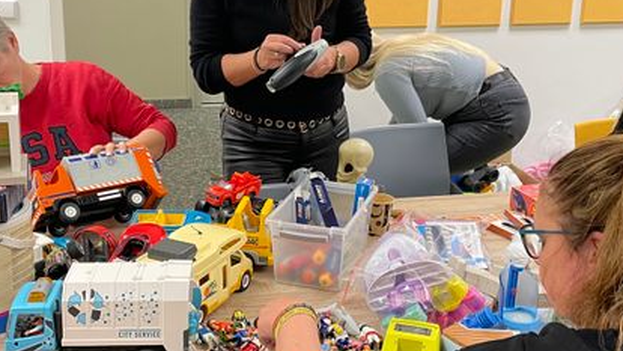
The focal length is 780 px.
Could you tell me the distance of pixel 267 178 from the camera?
85.7 inches

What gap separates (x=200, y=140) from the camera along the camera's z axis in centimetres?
444

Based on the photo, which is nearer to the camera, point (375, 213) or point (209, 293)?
point (209, 293)

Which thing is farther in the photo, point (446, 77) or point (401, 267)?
point (446, 77)

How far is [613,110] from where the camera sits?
3997 millimetres

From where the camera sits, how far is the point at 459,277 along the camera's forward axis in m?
1.54

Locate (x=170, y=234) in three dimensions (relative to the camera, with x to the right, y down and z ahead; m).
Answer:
(-0.27, 0.11, 1.51)

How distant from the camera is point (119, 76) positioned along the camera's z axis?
15.8 feet

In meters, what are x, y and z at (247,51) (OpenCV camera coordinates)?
(-0.17, -0.34, 2.11)

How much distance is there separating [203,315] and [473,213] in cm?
86

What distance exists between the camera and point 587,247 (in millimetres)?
896

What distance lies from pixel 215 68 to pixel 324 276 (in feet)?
2.53

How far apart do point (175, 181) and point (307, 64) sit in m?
2.23

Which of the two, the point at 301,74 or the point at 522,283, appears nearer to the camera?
the point at 522,283

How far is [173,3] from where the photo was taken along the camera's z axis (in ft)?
15.5

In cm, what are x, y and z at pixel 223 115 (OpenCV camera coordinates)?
(-26, -18, 227)

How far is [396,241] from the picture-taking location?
159 centimetres

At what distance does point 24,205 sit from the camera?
1.34m

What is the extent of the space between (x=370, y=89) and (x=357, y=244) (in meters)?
2.11

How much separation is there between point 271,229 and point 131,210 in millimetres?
402

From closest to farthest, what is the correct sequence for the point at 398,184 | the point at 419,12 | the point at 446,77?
the point at 398,184 → the point at 446,77 → the point at 419,12

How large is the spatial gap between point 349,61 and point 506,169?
138 centimetres

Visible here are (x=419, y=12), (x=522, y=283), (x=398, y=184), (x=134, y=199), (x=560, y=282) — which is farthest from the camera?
(x=419, y=12)
